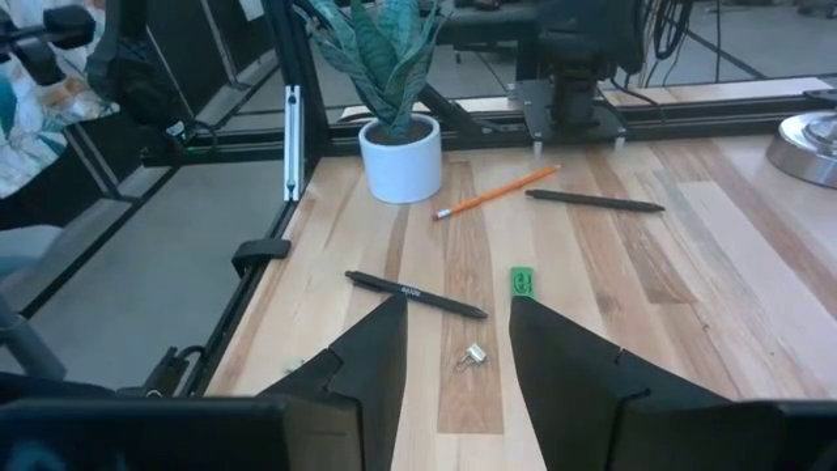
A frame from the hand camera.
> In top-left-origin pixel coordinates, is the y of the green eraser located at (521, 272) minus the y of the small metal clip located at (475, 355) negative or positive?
negative
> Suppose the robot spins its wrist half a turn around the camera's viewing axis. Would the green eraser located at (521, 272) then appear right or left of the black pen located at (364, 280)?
left
